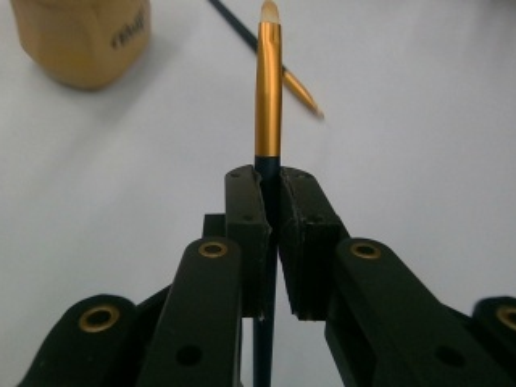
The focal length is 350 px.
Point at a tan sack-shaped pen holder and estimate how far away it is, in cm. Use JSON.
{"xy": [83, 36], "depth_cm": 19.2}
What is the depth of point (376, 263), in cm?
7.0
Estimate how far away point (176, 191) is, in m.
0.206
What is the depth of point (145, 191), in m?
0.204
